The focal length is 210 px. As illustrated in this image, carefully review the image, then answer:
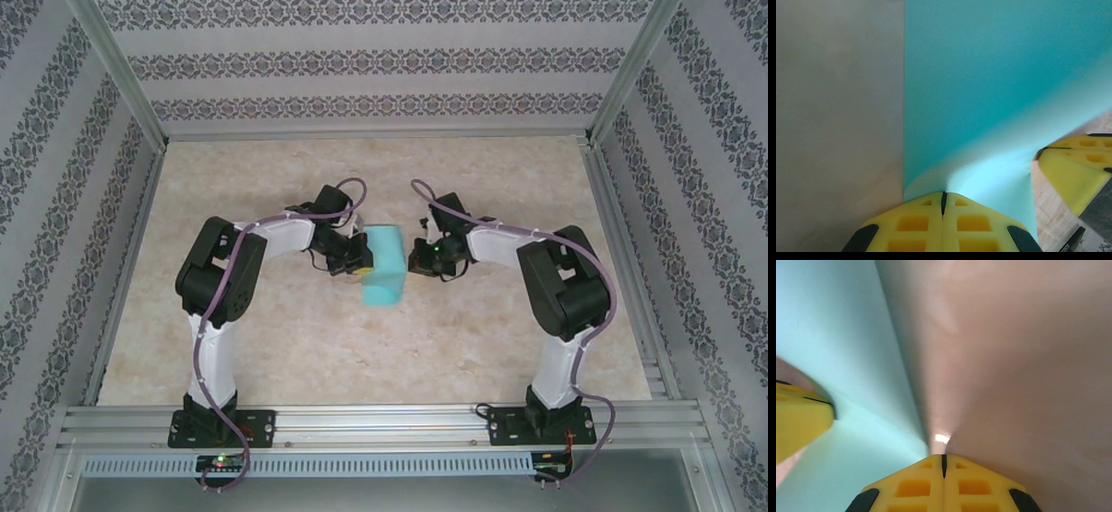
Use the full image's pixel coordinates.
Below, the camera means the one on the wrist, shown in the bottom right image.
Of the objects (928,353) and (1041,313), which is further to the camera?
(928,353)

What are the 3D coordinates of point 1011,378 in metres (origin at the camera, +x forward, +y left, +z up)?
(0.072, -0.024, 0.003)

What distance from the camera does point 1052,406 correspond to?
68mm

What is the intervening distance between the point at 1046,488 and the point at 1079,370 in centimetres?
4.5

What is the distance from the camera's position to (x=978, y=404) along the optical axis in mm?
81

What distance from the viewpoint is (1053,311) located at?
0.200 ft

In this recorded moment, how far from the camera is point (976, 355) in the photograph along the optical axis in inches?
3.02

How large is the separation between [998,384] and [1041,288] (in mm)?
33

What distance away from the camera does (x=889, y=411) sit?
106 mm

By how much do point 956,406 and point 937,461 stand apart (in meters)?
0.02

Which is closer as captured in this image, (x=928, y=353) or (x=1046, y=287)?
(x=1046, y=287)

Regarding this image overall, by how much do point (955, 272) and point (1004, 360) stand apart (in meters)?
0.04

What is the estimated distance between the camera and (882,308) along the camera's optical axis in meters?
0.09

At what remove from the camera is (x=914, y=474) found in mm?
73

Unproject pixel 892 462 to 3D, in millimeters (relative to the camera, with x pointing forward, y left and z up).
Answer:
(119, 30, -43)

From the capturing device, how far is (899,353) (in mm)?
93
